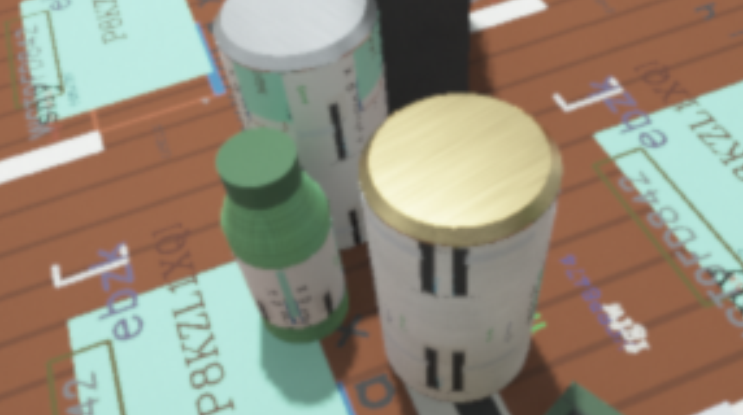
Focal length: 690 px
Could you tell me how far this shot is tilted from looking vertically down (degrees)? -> 40
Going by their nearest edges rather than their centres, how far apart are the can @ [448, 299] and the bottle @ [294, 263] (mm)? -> 21
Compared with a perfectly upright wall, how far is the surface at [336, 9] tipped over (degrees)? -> 90
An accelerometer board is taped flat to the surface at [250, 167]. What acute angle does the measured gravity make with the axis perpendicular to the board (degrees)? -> 0
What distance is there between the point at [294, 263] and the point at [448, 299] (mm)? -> 73
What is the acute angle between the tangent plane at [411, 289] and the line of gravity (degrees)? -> 0
